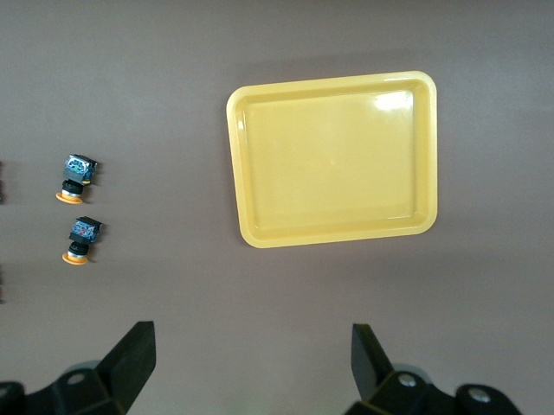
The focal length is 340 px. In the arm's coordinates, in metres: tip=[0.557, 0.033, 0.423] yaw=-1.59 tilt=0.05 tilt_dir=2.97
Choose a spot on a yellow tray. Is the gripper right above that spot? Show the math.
Yellow tray: at (333, 155)
Spot straight below the gripper: (272, 203)
Offset right in the image ≈ 0.104 m
Offset up in the image ≈ 0.082 m
Image right, in the arm's axes = (cos(yaw), sin(yaw)) = (cos(-1.59), sin(-1.59)) = (-0.019, -1.000)
Image up, in the arm's axes = (-sin(yaw), cos(yaw)) = (1.000, -0.019)
Move = offset right × image right + offset up × image up = 0.104 × (-0.019, -1.000) + 0.082 × (1.000, -0.019) = (0.080, -0.106) m
Target = tip + move = (0.557, 0.033) + (0.080, -0.106) = (0.637, -0.073) m
Distance to move = √(0.080² + (-0.106)²) = 0.133 m
Lined up (within 0.02 m)? 0.133 ≥ 0.02, so no
